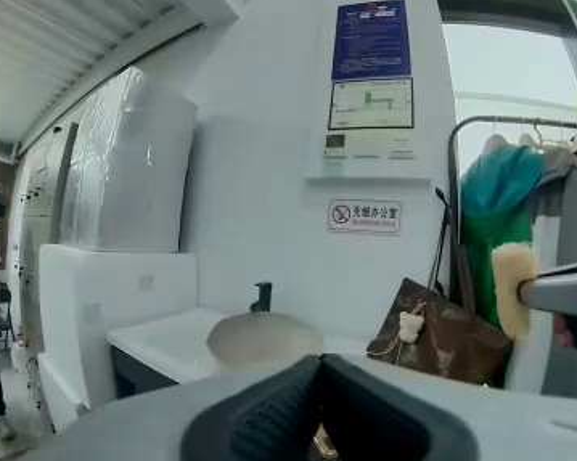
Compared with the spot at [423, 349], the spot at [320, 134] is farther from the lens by 319 mm.
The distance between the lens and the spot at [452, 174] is 640 mm.
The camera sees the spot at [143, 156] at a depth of 855 mm.
